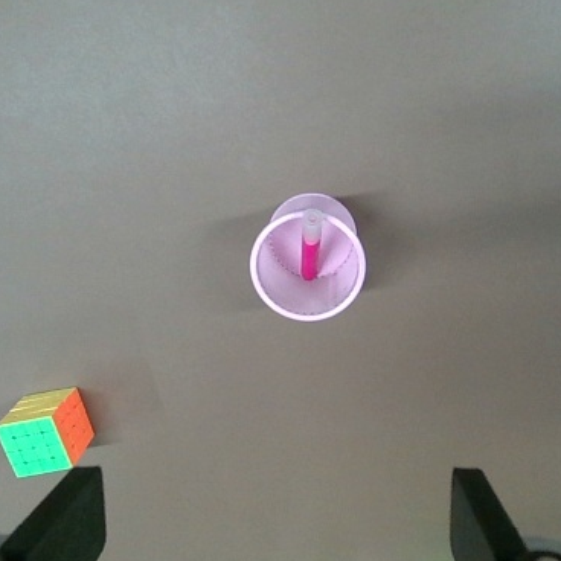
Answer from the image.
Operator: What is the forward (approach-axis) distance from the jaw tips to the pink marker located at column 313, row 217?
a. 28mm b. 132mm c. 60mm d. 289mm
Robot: d.
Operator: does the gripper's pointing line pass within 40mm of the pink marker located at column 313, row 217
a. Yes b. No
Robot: b.
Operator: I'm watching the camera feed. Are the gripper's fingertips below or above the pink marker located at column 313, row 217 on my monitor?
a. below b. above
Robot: a.
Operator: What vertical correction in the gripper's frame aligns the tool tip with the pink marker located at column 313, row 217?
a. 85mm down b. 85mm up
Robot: b.
